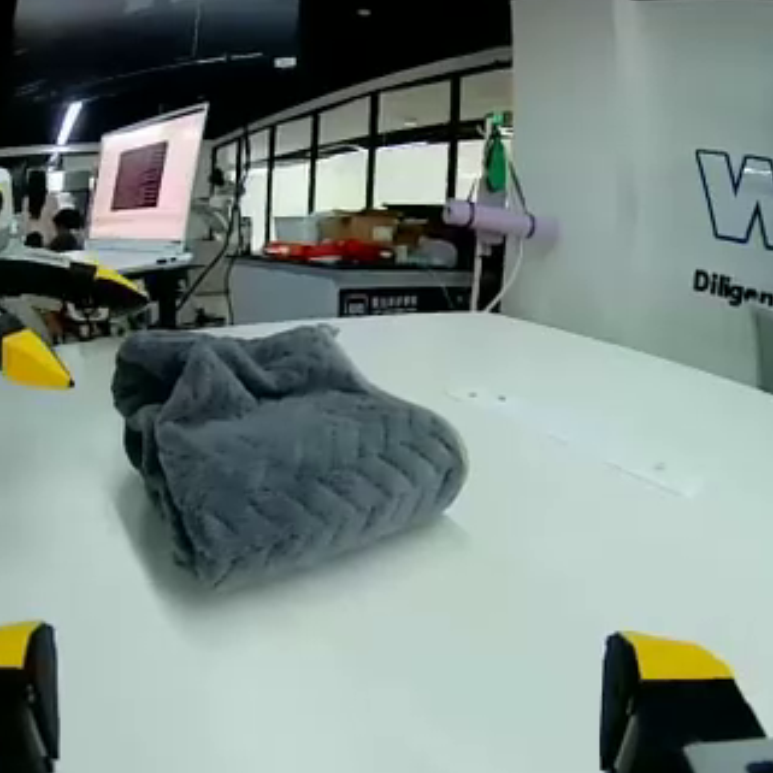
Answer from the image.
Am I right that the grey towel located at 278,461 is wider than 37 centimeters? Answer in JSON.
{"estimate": false}
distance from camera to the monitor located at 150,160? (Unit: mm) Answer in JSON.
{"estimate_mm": 744}
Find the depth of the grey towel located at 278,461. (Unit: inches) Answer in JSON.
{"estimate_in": 9.9}
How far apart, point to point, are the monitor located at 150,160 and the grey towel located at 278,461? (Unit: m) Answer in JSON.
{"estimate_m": 0.706}
